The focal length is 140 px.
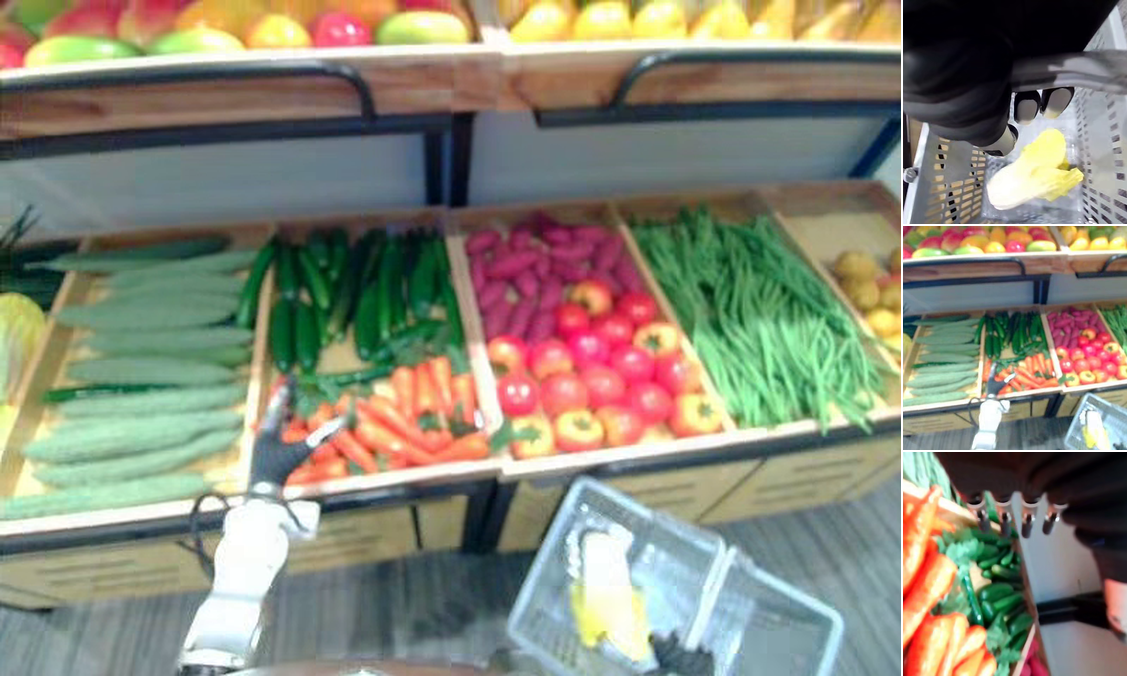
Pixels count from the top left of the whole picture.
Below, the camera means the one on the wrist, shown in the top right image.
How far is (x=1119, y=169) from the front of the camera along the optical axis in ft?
0.536

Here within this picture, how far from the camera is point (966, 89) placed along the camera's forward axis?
0.054 meters

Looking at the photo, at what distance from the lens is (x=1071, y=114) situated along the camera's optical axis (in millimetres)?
349

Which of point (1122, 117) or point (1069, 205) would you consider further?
point (1069, 205)

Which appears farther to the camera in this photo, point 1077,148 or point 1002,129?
point 1077,148

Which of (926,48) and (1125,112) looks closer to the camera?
(926,48)

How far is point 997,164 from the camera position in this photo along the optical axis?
0.344 metres

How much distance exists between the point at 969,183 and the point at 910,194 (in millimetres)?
130

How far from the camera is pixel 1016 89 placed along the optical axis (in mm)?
75

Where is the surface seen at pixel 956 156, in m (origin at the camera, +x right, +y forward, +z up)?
(-0.104, 0.243, -0.080)

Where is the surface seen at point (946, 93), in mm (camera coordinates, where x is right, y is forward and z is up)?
(-26, 52, 7)

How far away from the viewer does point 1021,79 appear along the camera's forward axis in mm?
70

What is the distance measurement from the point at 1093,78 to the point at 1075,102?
0.907ft

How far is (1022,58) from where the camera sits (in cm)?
6.8

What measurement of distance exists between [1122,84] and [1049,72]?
33mm

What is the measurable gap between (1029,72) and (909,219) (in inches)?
8.06

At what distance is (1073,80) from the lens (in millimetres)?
73
